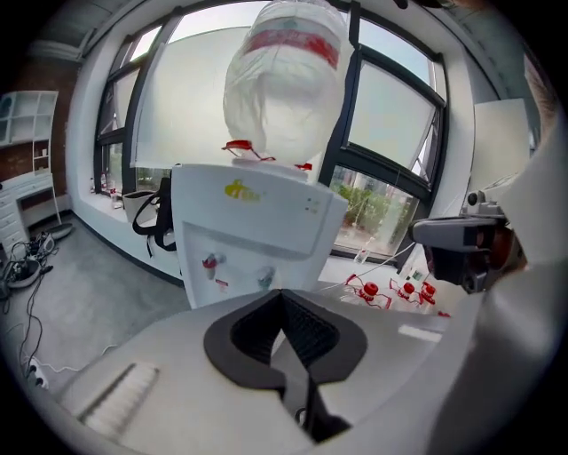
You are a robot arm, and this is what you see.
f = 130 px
| depth to the surface at (376, 163) (millimeters) | 689 |
| more distant: the surface at (215, 188) or the surface at (224, 295) | surface at (224, 295) |
| the surface at (313, 129) vs the surface at (180, 155) farther | surface at (180, 155) |
| sensor-to-surface at (169, 289) distance (millimeters) | 737 |
| the surface at (303, 194) depth value (millimeters) | 178 |
